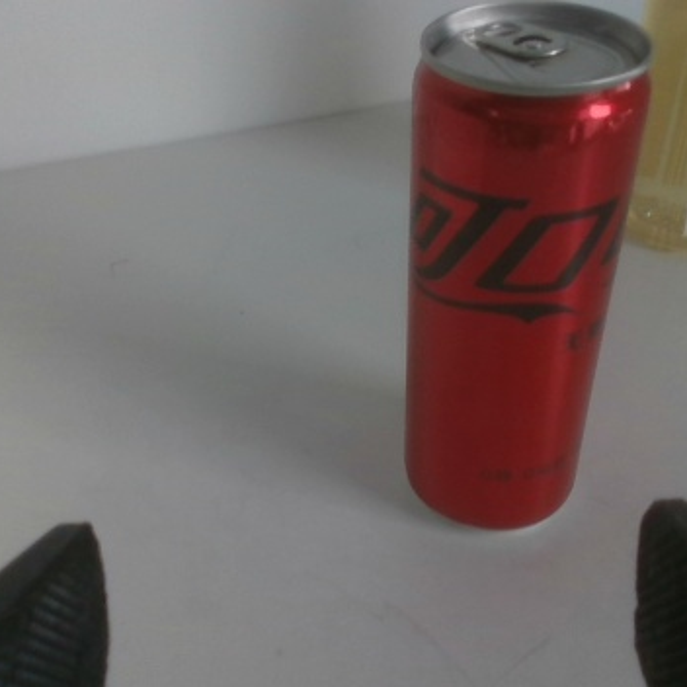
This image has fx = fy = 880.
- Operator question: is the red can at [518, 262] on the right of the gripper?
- Yep
